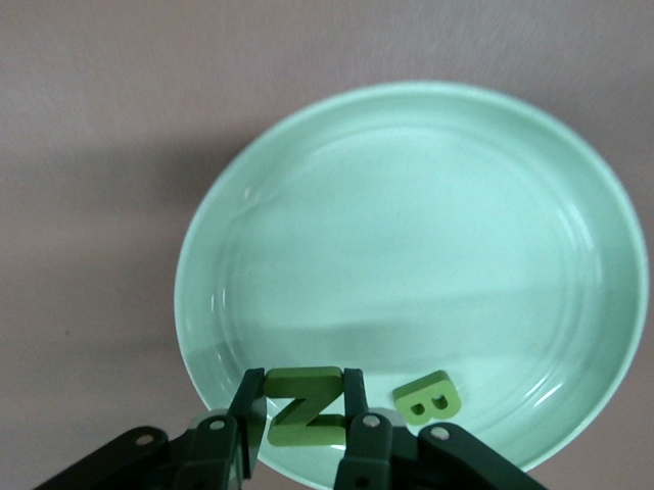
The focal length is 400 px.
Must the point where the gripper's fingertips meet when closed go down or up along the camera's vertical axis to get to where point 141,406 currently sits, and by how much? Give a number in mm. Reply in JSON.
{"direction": "down", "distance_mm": 29}

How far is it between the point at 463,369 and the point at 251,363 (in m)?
0.11

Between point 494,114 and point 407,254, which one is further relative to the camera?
point 407,254

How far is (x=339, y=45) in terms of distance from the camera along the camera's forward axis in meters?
0.16

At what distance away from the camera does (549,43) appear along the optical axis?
6.08 inches

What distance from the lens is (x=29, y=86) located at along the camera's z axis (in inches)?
6.57

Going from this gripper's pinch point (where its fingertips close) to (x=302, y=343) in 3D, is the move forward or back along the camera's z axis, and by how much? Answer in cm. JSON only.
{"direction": "forward", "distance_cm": 3.4}

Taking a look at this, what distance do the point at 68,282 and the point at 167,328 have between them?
2.08 inches

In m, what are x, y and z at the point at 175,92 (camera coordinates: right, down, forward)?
(-0.065, -0.065, 0.165)

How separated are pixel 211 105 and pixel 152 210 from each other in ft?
0.18

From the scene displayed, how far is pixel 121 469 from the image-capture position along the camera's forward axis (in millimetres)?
96

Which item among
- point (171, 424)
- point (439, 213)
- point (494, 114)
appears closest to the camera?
point (494, 114)

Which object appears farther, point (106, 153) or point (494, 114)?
point (106, 153)

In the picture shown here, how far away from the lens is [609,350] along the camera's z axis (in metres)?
0.17

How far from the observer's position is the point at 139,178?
0.18 meters

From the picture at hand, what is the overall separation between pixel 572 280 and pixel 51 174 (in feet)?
0.79

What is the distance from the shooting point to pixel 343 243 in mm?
181

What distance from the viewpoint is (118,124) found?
170 millimetres

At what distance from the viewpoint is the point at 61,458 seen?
23.3cm

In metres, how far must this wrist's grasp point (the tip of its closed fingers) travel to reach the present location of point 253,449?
0.04

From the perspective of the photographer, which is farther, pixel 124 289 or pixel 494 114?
pixel 124 289

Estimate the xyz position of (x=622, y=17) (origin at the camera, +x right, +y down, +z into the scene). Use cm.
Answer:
(11.3, -8.8, 15.1)

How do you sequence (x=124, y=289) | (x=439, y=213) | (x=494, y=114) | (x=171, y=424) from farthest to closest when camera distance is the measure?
(x=171, y=424)
(x=124, y=289)
(x=439, y=213)
(x=494, y=114)

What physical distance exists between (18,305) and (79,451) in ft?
0.32

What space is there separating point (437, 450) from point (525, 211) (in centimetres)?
11.3

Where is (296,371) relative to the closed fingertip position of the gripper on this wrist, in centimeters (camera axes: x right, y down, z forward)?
(-0.1, -1.3, -1.5)

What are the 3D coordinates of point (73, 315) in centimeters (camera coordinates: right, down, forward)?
(-13.2, 3.6, 20.1)
